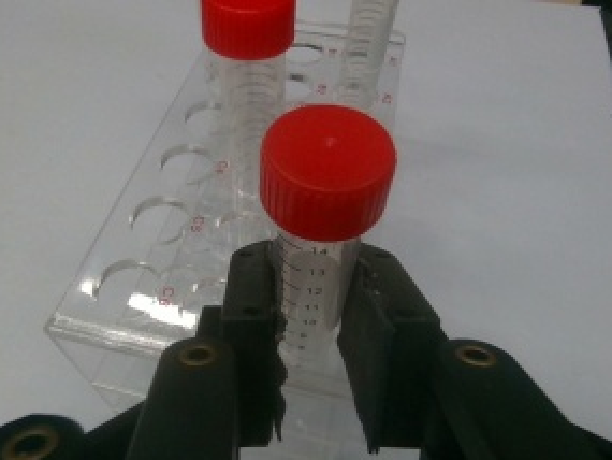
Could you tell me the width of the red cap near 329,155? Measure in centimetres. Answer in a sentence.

The red cap near 329,155 has a width of 1.8 cm.

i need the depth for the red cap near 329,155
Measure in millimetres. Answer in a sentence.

The distance from the camera to the red cap near 329,155 is 64 mm.

